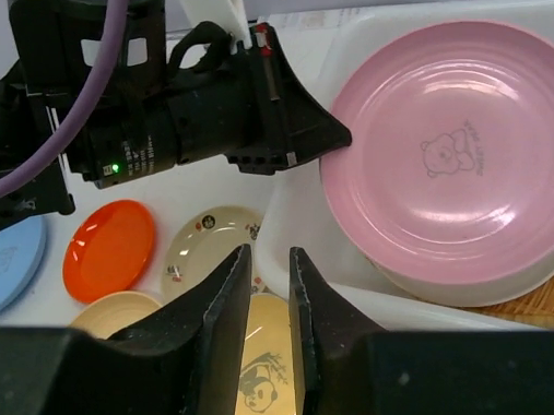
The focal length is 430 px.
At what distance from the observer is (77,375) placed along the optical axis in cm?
3.2

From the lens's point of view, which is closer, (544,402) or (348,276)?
(544,402)

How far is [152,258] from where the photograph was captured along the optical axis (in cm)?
56.3

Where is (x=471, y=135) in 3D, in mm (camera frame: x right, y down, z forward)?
(148, -54, 320)

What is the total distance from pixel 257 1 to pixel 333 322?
722 mm

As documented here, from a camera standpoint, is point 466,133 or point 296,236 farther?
point 296,236

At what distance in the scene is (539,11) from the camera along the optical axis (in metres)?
0.362

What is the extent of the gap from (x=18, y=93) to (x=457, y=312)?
302mm

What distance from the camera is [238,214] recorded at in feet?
1.743

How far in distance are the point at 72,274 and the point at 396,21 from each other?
518 millimetres

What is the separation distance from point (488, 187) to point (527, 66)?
89mm

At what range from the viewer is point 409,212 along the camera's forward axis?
33.1 centimetres

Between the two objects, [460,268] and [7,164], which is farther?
[460,268]

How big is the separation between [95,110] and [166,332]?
0.630 ft

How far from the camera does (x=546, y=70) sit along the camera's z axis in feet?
0.946

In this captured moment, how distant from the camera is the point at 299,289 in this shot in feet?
0.335

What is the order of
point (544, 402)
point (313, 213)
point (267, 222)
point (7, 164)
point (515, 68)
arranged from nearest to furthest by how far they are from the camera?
point (544, 402)
point (7, 164)
point (515, 68)
point (267, 222)
point (313, 213)

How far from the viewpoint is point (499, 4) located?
377 mm

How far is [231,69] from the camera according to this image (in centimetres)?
28.0

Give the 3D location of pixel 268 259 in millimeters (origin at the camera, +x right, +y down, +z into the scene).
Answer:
(-7, 43, 354)

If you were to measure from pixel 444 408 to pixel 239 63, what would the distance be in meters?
0.270

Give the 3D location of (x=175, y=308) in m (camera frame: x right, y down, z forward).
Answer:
(-0.021, 0.021, 0.091)

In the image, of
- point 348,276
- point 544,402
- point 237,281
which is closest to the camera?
point 544,402
